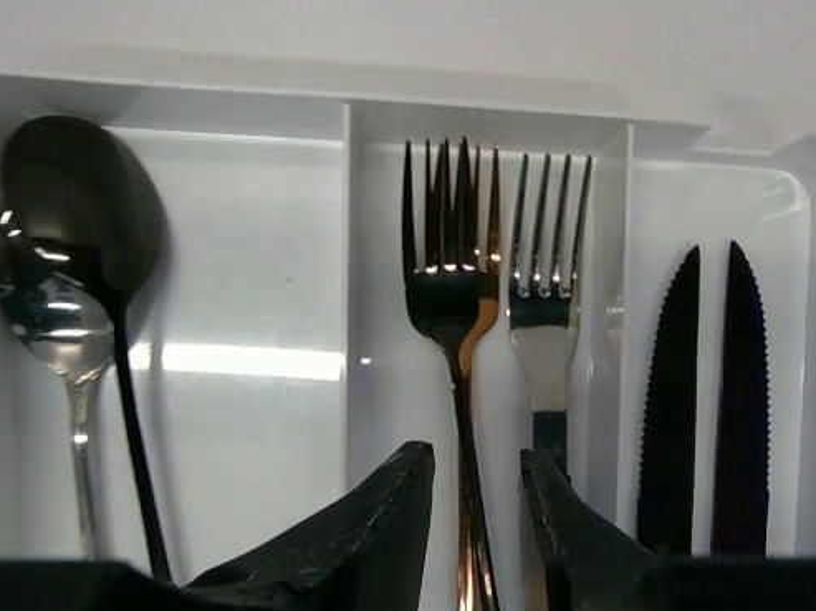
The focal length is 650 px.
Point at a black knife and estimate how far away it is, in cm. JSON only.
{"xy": [742, 441], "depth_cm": 22.4}
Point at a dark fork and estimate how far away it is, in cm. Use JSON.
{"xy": [452, 295], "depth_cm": 20.3}
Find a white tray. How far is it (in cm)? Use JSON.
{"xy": [287, 373], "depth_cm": 20.5}
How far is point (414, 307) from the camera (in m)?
0.202
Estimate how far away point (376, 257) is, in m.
0.202
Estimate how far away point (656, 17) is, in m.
0.218
